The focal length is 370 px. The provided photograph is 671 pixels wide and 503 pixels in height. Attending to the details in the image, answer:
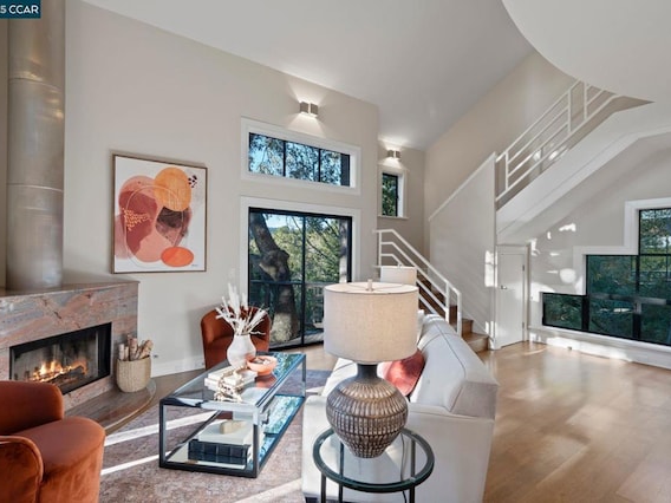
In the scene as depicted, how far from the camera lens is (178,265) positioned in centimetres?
412

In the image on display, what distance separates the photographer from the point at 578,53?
7.75 feet

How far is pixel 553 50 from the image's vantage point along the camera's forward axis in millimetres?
2389

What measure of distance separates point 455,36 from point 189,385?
17.8 ft

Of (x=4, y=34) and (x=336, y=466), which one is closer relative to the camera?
(x=336, y=466)

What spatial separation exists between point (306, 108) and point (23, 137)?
10.1ft

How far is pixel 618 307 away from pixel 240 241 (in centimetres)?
524

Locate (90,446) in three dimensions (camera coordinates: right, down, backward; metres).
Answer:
(-1.15, 0.92, -1.77)

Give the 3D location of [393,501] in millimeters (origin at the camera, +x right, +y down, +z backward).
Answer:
(300, 1276, -1878)

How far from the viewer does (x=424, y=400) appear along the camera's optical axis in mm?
2064

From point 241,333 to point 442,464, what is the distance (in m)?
1.73

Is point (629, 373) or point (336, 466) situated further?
point (629, 373)

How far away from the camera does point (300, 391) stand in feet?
12.0

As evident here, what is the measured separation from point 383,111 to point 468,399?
5193 mm

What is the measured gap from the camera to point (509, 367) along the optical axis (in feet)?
14.7

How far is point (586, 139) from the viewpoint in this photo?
4.38m

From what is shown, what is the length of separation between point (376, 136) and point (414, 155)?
65.3 inches

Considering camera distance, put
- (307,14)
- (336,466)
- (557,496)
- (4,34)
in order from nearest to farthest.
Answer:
(336,466)
(557,496)
(4,34)
(307,14)

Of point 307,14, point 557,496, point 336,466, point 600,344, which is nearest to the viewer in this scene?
point 336,466

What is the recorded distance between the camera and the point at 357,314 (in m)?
1.48

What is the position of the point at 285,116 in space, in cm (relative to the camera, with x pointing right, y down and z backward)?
(-66, -178, -488)

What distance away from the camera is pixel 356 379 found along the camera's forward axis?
1624 millimetres

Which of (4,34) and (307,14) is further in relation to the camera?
(307,14)
